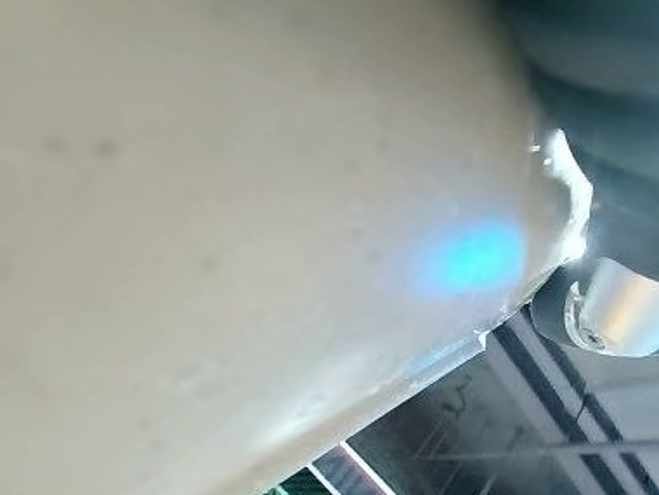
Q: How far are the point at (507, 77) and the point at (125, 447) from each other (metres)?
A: 0.067
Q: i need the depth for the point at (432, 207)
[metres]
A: 0.078
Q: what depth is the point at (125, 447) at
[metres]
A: 0.062
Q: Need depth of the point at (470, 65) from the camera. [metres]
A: 0.075
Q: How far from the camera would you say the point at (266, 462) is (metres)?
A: 0.079
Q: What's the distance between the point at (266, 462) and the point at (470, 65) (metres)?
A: 0.063
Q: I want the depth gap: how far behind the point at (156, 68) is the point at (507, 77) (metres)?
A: 0.022
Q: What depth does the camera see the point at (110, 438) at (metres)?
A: 0.060
